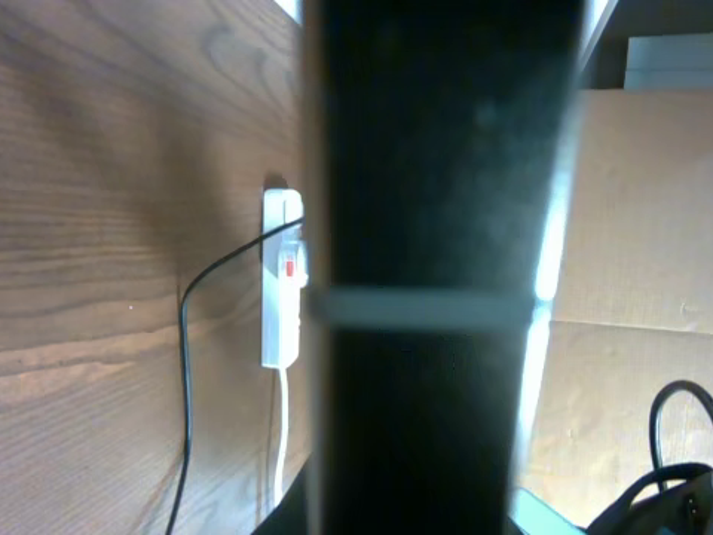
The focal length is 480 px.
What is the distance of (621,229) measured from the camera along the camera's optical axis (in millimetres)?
806

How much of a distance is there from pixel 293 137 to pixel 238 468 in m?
0.392

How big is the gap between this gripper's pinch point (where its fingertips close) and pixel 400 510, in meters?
0.036

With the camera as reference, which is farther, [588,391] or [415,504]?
[588,391]

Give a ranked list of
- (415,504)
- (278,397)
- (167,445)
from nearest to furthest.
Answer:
(415,504), (167,445), (278,397)

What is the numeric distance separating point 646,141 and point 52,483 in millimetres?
895

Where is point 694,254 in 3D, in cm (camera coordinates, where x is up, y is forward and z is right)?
(2.1, 77.2, 56.5)

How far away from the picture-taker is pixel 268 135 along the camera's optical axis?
546 millimetres

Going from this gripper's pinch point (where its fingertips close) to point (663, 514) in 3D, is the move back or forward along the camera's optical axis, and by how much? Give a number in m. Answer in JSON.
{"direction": "forward", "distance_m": 0.107}

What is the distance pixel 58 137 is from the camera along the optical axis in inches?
11.50

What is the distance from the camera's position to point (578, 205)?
826 millimetres

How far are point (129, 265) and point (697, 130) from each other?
0.855 meters

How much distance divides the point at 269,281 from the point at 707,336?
73.3 centimetres

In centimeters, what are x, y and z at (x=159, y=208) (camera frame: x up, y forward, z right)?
(4.6, 38.1, -15.2)

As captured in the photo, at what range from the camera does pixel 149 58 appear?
1.180 feet

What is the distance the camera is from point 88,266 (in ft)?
1.048

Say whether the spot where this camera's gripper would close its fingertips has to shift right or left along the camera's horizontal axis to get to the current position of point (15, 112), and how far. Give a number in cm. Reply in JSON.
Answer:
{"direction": "left", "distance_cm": 18.7}

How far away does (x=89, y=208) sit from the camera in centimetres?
31.8

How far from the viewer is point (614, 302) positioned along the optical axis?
822 mm

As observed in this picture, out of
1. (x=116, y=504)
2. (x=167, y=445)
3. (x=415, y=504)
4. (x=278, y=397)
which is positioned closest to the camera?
(x=415, y=504)

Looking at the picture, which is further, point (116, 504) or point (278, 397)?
point (278, 397)

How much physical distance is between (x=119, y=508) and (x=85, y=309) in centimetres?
15.6

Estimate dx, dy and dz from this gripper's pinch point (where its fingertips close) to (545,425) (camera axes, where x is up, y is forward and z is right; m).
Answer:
(-0.263, 0.789, 0.351)

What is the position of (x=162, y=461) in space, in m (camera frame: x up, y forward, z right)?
(-0.161, 0.406, -0.160)

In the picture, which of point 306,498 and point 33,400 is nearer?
point 306,498

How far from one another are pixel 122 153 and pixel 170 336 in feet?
0.489

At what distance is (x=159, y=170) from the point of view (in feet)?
1.240
